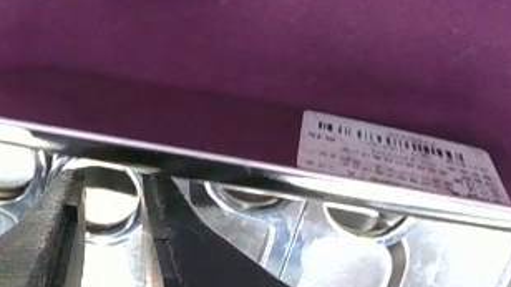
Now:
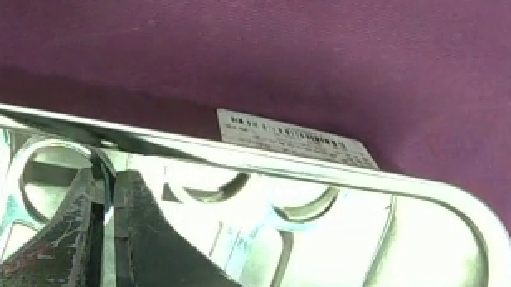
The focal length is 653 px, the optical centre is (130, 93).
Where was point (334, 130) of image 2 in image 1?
[454, 135]
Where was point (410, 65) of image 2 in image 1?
out of view
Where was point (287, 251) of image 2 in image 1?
[395, 265]
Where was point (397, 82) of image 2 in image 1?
out of view
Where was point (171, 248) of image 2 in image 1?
on the gripper
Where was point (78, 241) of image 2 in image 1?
on the gripper
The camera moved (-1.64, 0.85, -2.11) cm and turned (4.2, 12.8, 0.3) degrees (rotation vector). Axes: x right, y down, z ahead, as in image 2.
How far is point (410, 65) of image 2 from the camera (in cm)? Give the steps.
In image 1: out of view, so can't triangulate
Depth ≈ 17.4 cm
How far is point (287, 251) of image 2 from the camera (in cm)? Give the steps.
In image 1: (395, 265)
Lens distortion: small
Corrected for the turn = (395, 265) rotated by (-4.2, -12.8, -0.3) degrees = (241, 304)
Parallax in y = 304 - 251 = 53 px
Pixels from centre = 304 - 93 = 211 px
Depth = (focal length · move down - pixels from centre · move ahead) / parallax = (653 · 0.85 - 211 · (-2.11)) / 53 = (555.05 - (-445.21)) / 53 = 1000.26 / 53 = 18.9 cm
